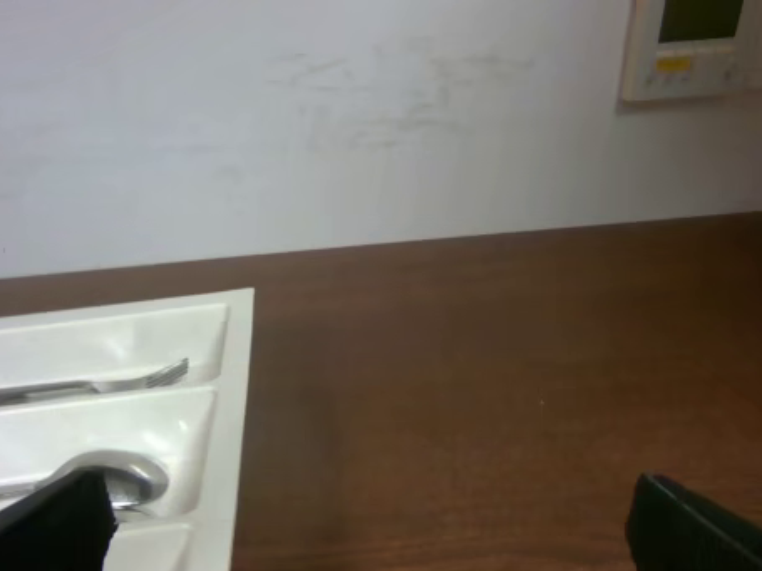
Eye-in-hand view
Does aligning the hand with the spoon at (x=136, y=476) involve moving right? (Y/N)
Answer:
N.
How much more must the gripper move forward for its fingers to be level with the spoon at (x=136, y=476)?
Answer:
Approx. 17.7 cm.
